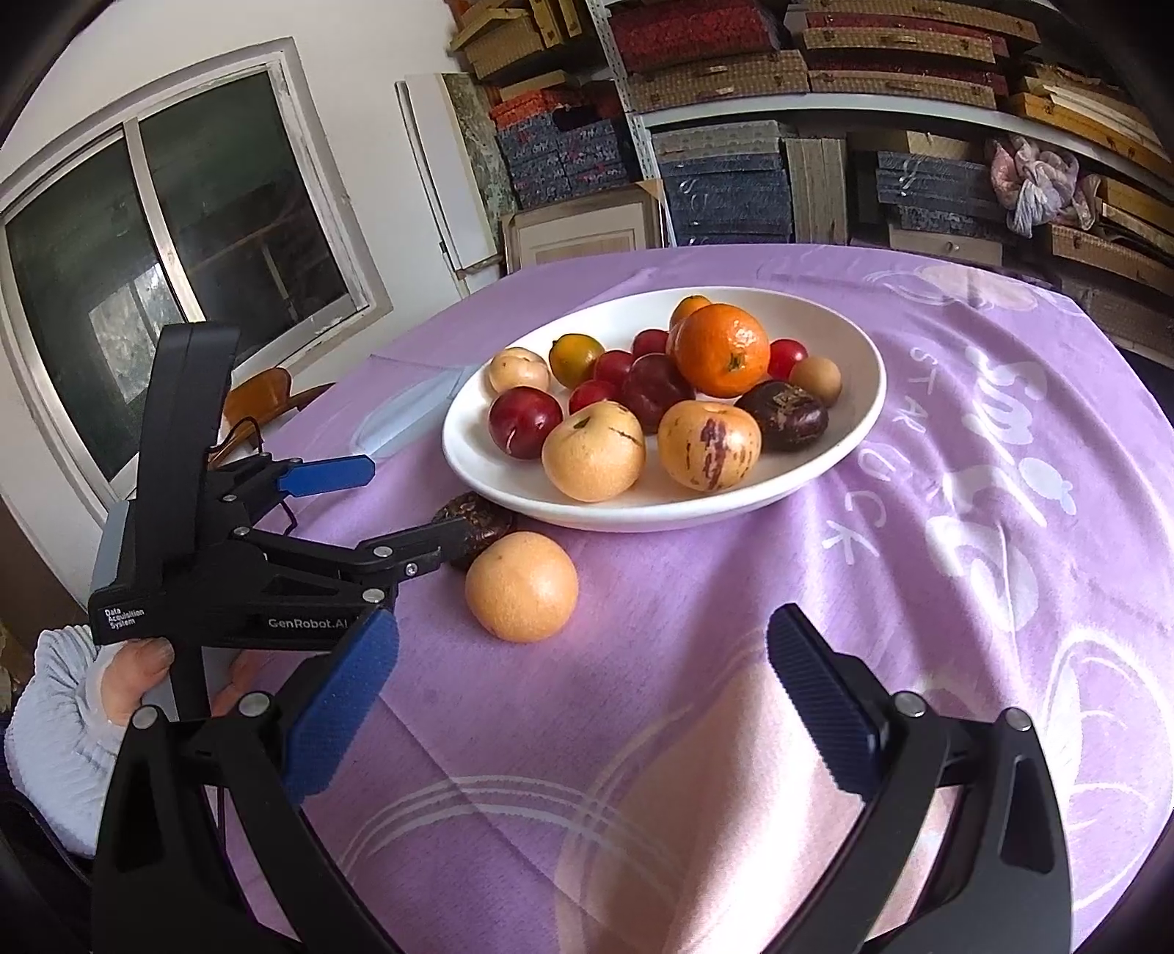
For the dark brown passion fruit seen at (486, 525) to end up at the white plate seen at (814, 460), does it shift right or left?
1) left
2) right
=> 2) right
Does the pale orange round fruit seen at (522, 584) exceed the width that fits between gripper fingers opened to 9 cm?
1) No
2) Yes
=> 1) No
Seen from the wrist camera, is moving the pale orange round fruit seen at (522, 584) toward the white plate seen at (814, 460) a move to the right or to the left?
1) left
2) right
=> 2) right
